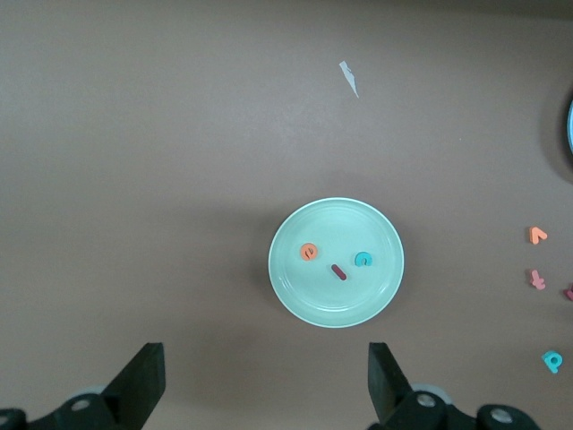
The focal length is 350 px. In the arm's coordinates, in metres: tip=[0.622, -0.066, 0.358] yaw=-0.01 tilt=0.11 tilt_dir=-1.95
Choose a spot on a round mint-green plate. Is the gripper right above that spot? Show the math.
Round mint-green plate: pixel (345, 227)
Spot straight below the gripper: (291, 217)
Error right in the image ≈ 0.079 m
Error up in the image ≈ -0.019 m
Image right, in the arm's axes = (cos(yaw), sin(yaw)) = (cos(-0.01), sin(-0.01)) = (1.000, -0.010)
Image up, in the arm's axes = (-sin(yaw), cos(yaw)) = (0.010, 1.000)
Move = error right * image right + error up * image up = 0.079 * (1.000, -0.010) + (-0.019) * (0.010, 1.000) = (0.079, -0.020) m
New position = tip + move = (0.622, -0.066) + (0.079, -0.020) = (0.701, -0.086) m
Distance to move = sqrt(0.079^2 + (-0.020)^2) = 0.081 m
Lined up (within 0.02 m)? 0.081 >= 0.02, so no
